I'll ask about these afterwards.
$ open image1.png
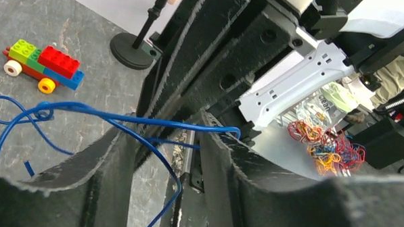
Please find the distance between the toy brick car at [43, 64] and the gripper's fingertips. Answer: My estimate: 422 mm.
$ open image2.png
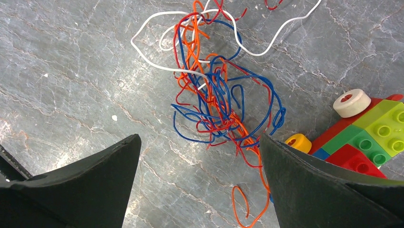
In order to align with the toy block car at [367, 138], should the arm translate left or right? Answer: For the toy block car at [367, 138], it's right.
